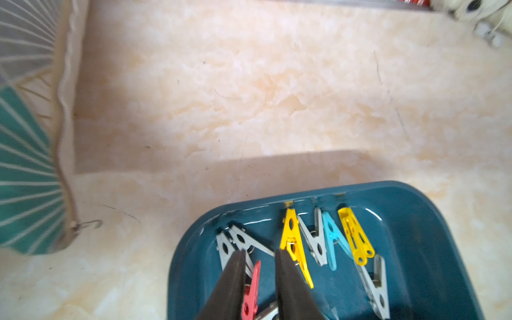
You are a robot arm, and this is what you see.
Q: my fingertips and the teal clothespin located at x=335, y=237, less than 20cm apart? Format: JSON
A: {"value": true}
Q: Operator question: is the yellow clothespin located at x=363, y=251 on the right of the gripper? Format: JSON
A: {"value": true}
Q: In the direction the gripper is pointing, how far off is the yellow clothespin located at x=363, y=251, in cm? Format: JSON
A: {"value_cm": 6.6}
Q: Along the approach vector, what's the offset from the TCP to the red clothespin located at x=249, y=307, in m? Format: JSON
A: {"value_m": 0.031}
